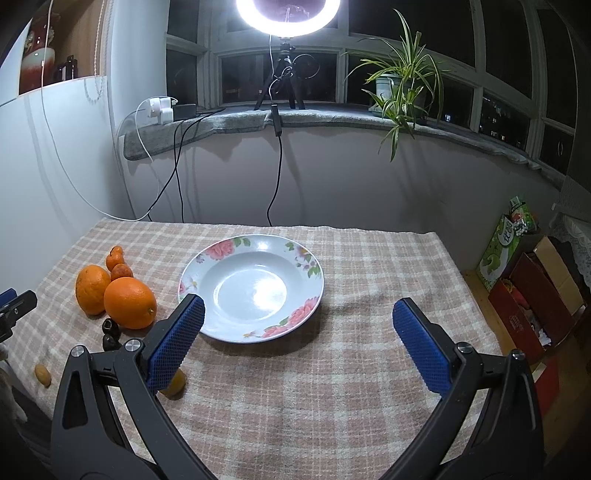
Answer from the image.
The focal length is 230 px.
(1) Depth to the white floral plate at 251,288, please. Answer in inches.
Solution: 11.2
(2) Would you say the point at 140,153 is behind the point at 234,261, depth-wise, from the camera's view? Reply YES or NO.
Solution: YES
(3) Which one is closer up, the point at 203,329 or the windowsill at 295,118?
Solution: point at 203,329
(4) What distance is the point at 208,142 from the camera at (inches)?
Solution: 18.8
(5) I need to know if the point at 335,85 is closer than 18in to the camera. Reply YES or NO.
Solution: NO
